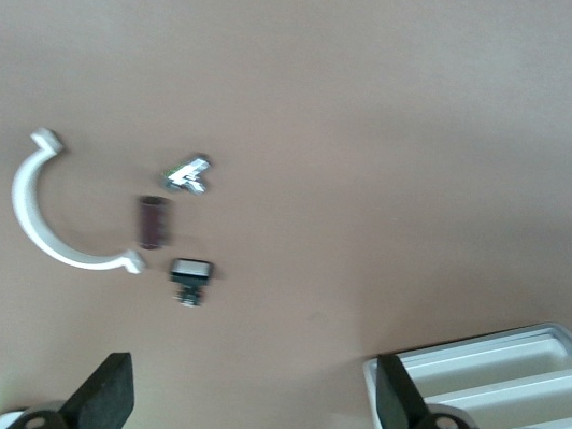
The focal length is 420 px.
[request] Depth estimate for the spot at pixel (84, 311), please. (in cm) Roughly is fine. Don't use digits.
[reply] fifty-seven centimetres
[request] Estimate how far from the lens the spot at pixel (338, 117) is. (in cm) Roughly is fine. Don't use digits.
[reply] forty-eight centimetres
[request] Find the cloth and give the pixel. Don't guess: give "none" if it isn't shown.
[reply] none
